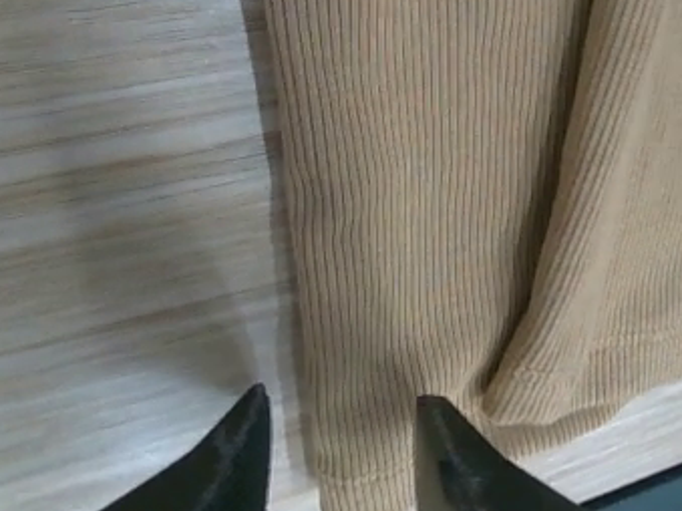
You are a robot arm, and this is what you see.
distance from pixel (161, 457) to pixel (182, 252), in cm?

Close to 4.5 cm.

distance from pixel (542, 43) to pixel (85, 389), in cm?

Close to 9.8 cm.

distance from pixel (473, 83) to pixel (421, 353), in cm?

Close to 5.2 cm.

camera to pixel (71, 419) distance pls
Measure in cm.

13.8 cm, roughly.

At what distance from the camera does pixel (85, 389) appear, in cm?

The camera is 13.6 cm from pixel (85, 389).

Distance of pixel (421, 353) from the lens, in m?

It's about 0.153 m away.

